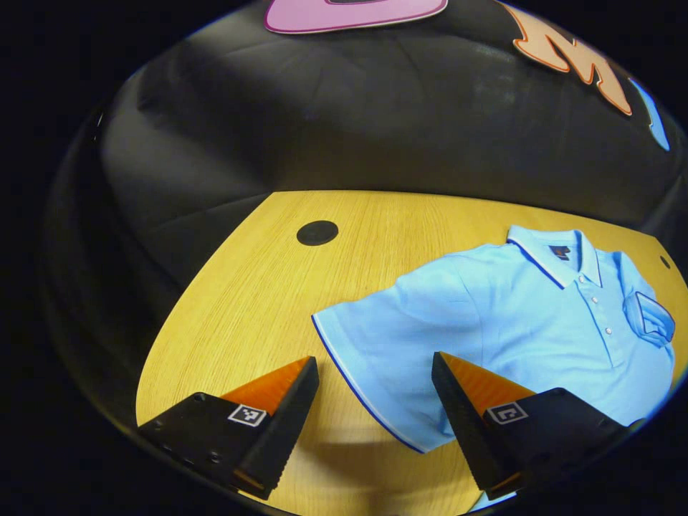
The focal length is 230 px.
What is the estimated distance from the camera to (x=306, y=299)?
0.658ft

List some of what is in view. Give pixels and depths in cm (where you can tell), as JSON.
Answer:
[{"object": "square black-and-white tag", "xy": [247, 415], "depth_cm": 6.4}, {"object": "chunky black block", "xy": [206, 437]}]

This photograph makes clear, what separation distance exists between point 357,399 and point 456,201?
33.1 centimetres

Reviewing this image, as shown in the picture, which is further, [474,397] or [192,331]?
[192,331]

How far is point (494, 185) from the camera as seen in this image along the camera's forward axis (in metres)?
0.298

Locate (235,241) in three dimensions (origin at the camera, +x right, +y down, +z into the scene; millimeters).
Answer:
(-149, -26, 289)

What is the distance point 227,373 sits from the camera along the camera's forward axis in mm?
146

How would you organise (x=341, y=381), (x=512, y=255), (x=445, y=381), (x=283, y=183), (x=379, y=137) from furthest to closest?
(x=283, y=183) > (x=379, y=137) > (x=512, y=255) > (x=341, y=381) > (x=445, y=381)

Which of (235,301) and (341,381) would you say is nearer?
(341,381)

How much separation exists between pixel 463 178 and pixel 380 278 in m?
0.243

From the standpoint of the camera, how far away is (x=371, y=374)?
5.45 inches

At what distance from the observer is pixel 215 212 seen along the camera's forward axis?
420mm

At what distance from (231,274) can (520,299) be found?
0.307 m

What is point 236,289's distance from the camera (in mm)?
219

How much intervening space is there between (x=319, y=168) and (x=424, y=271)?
254 millimetres

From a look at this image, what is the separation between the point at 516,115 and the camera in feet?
0.647

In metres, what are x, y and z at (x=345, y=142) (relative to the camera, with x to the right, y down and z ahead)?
(-0.004, -0.195, 0.303)

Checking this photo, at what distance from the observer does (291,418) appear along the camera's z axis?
8.1 centimetres
